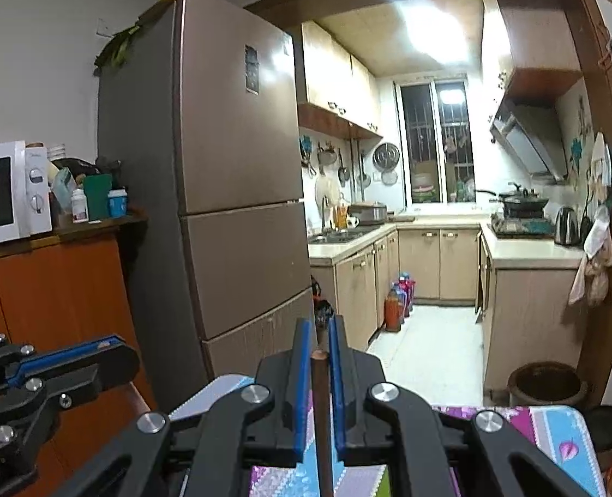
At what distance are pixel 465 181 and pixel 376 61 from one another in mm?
1508

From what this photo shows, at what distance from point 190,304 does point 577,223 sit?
180.7cm

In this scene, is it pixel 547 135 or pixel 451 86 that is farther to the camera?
pixel 451 86

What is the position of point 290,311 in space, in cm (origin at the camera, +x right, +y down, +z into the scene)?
(-5.7, 22.8, 119.3)

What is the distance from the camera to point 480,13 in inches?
64.65

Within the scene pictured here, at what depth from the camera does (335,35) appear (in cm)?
215.4

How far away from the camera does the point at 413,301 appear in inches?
119.05

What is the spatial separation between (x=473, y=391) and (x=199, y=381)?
4.834 ft

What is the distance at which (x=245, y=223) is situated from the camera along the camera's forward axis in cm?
100.0

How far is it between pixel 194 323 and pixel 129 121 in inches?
27.23

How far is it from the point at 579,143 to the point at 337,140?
2215 mm

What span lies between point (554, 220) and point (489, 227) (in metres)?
0.610

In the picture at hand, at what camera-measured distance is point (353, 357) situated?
0.315 feet

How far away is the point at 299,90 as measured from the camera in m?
1.798

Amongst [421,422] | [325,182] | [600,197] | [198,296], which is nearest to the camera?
[421,422]

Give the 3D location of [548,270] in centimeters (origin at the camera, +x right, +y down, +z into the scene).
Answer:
(107.1, 9.9, 120.0)

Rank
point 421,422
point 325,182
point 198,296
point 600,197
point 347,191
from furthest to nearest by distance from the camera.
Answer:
1. point 347,191
2. point 325,182
3. point 600,197
4. point 198,296
5. point 421,422

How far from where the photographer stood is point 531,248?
1.422 metres

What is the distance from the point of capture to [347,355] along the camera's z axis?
9.5cm

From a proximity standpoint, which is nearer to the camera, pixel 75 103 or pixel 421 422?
pixel 421 422

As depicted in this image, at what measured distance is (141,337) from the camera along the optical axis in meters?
1.113

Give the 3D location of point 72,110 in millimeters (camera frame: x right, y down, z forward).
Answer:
(-920, -536, 990)
